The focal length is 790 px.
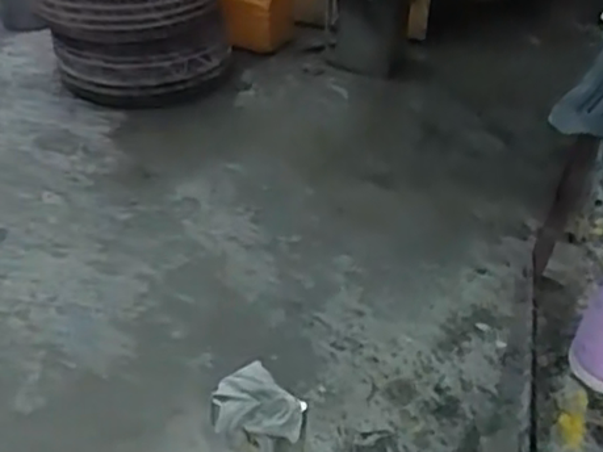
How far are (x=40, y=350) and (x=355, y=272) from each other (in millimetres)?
787

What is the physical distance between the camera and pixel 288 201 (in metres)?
2.330

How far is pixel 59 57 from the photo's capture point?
2733 mm

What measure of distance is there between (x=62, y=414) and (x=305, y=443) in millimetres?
524

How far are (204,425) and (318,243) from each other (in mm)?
689

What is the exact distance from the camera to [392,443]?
5.374 feet

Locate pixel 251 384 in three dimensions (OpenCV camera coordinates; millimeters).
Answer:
(-90, 286, 1431)

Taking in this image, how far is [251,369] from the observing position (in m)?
1.477

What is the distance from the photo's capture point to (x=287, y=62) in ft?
9.489

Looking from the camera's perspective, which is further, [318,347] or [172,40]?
[172,40]

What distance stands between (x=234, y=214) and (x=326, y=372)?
66.2 cm

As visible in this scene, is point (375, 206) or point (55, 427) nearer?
point (55, 427)

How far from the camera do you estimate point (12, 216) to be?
2233 millimetres

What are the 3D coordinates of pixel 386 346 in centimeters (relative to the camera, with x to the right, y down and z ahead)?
(20.1, 28.3, 185.3)

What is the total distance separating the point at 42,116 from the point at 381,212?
3.870 feet

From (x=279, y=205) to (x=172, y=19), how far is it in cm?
77.5

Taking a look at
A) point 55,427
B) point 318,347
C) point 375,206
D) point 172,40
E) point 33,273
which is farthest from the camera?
point 172,40

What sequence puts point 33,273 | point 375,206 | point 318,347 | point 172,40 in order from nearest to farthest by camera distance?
point 318,347 < point 33,273 < point 375,206 < point 172,40

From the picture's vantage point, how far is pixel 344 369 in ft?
5.918

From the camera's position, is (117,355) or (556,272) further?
(556,272)

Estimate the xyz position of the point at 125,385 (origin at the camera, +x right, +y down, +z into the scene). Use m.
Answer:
(-0.392, 0.356, 1.782)

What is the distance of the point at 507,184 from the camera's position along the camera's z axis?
229.7cm

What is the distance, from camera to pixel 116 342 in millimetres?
1862
